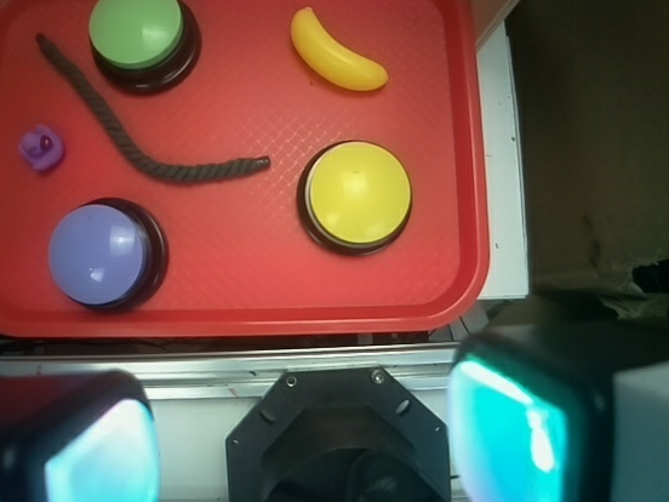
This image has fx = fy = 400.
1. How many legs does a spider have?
A spider has eight legs.
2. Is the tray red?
Yes, the tray is red.
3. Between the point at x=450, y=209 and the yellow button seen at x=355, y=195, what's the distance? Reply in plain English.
The distance separating the point at x=450, y=209 and the yellow button seen at x=355, y=195 is roughly 3.4 inches.
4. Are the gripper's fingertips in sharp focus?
No, they're blurry.
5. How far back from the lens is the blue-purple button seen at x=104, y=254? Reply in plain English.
The blue-purple button seen at x=104, y=254 lies at roughly 10.2 inches from the camera.
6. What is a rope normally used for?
Tying or pulling things.
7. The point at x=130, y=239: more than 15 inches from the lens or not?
Nope.
